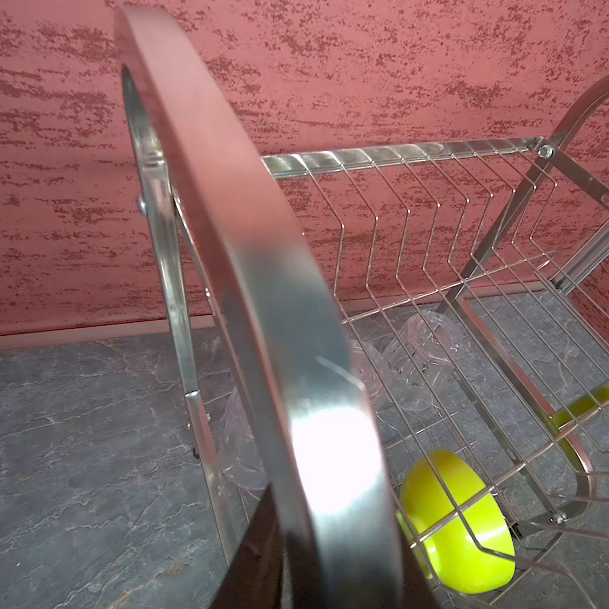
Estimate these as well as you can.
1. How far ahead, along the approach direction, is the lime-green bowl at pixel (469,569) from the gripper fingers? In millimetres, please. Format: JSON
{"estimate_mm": 105}
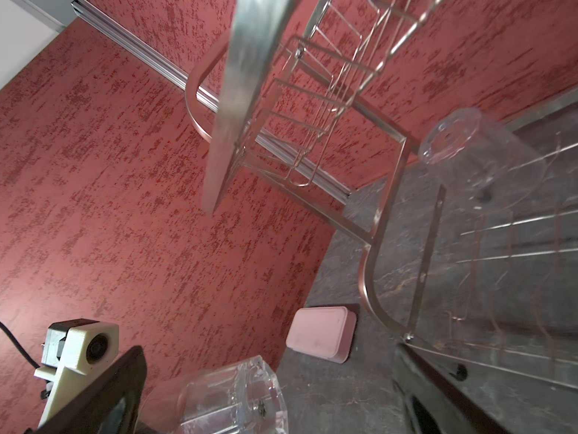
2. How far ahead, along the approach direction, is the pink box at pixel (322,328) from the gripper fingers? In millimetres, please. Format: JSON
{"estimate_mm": 289}
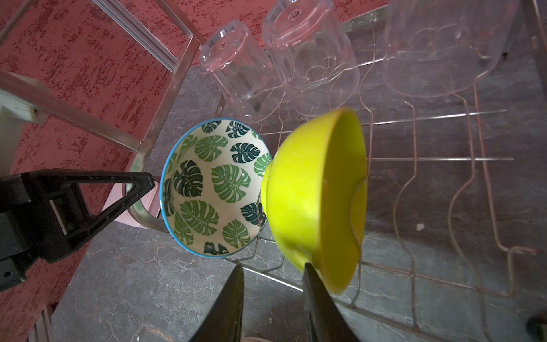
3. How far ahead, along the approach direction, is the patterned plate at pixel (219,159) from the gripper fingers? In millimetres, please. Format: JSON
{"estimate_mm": 123}
